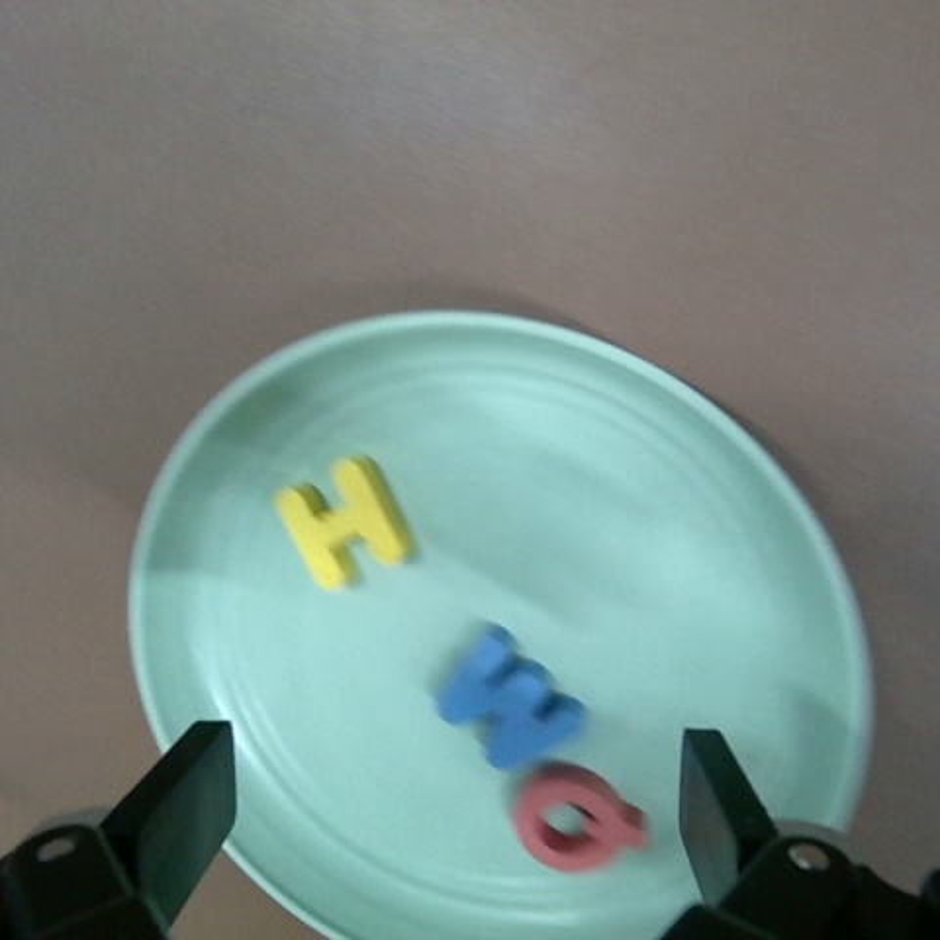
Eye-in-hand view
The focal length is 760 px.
Please say whether the glossy pale green plate at (737, 531) lies to the right of the robot's hand.
yes
what depth is the glossy pale green plate at (737, 531) at
Answer in a sentence.
The glossy pale green plate at (737, 531) sits 0.191m from the camera.
Please tell me how far I should go up or down in the gripper's frame to center on the glossy pale green plate at (737, 531). Answer in a sentence.
In the gripper's frame, the glossy pale green plate at (737, 531) sits relative to its pointing line, up or down, at 0.046m up.
